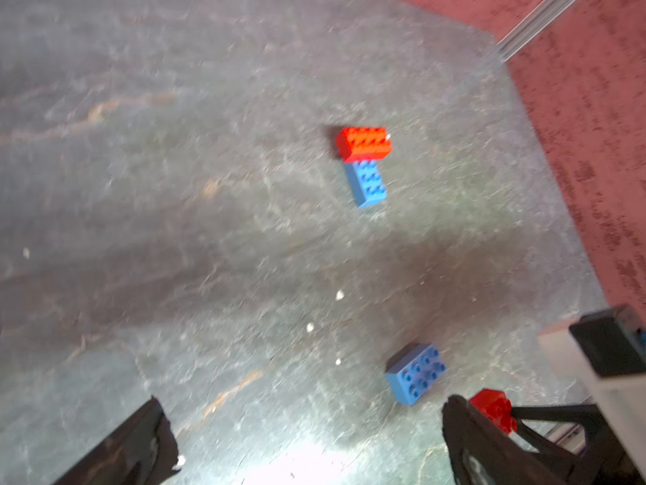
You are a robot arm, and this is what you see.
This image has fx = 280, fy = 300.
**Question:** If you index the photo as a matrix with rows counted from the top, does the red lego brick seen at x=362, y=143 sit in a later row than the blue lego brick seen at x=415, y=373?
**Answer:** no

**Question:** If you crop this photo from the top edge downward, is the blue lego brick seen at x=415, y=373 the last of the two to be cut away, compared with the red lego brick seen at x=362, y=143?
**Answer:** yes

